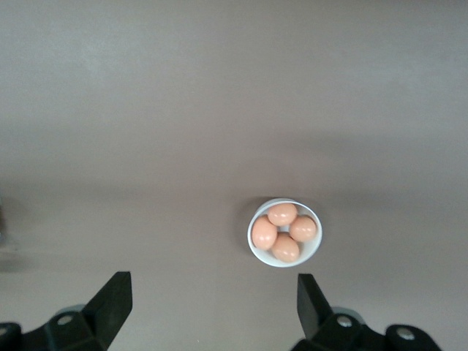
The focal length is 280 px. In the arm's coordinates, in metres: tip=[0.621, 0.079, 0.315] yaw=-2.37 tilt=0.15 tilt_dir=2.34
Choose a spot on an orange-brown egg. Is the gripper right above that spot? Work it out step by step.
Orange-brown egg: pixel (264, 230)
Spot straight below the gripper: (227, 161)
Offset right in the picture ≈ 0.059 m
Offset up in the picture ≈ -0.110 m
Picture right, in the arm's axes = (cos(yaw), sin(yaw)) = (cos(-2.37), sin(-2.37)) = (-0.717, -0.697)
Picture up, in the arm's axes = (-sin(yaw), cos(yaw)) = (0.697, -0.717)
Move = offset right × picture right + offset up × picture up = 0.059 × (-0.717, -0.697) + (-0.110) × (0.697, -0.717) = (-0.119, 0.038) m
Goal = tip + move = (0.621, 0.079) + (-0.119, 0.038) = (0.502, 0.117) m
Distance to move = √((-0.119)² + 0.038²) = 0.125 m
Lined up (within 0.02 m)? 0.125 ≥ 0.02, so no
